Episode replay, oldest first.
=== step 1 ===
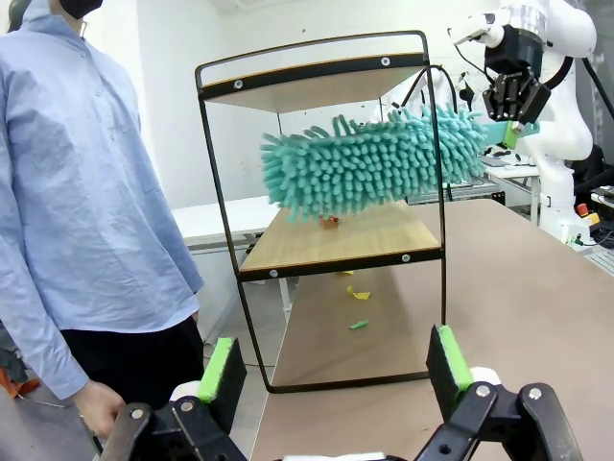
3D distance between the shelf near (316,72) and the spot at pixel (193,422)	10.6 inches.
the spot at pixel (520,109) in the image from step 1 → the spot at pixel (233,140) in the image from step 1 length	125.5 inches.
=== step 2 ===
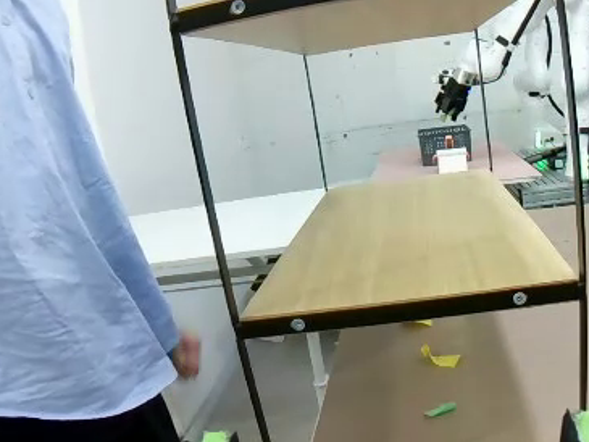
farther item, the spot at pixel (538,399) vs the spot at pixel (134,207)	The spot at pixel (134,207).
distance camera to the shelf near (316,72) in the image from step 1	10.8 inches.
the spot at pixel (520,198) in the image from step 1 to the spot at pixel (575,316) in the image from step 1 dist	151.2 inches.
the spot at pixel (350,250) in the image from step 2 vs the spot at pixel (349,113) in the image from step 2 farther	The spot at pixel (349,113) in the image from step 2.
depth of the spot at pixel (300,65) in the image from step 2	140.1 inches.
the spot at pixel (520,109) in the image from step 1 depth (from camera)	15.6 inches.
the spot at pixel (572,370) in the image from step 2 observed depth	19.4 inches.
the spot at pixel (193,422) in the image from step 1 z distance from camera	3.6 inches.
